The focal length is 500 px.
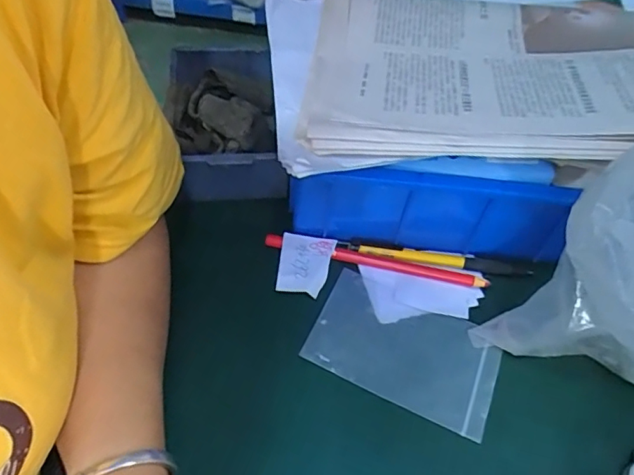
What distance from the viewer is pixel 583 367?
0.345 m

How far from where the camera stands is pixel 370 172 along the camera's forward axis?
0.317 meters

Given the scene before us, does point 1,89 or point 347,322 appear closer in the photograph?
point 1,89

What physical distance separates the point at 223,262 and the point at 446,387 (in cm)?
17.6

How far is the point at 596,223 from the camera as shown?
0.749 ft

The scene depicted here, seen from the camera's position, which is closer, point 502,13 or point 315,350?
point 315,350

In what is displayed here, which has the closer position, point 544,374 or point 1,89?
point 1,89

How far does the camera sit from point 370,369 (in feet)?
1.082

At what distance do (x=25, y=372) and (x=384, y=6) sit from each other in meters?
0.399

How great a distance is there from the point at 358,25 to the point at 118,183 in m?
0.299

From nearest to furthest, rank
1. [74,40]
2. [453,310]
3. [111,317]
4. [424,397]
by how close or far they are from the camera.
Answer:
[74,40], [111,317], [424,397], [453,310]

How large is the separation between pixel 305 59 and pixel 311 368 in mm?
240

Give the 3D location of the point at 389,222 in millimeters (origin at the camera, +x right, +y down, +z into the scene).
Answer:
(57, -12, 393)

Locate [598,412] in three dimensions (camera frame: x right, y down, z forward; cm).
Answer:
(18.0, 11.2, 32.4)

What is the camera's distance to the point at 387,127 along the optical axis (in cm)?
31.4

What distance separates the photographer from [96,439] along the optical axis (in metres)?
0.225

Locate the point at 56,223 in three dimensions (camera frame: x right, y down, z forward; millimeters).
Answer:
(-111, -6, 215)

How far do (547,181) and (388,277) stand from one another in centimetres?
12.7

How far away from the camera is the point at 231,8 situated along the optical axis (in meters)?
2.176

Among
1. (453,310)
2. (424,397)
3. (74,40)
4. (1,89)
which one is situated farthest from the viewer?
(453,310)

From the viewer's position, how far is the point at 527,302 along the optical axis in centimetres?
34.2

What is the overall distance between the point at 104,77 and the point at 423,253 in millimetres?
254

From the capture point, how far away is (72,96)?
0.201 m
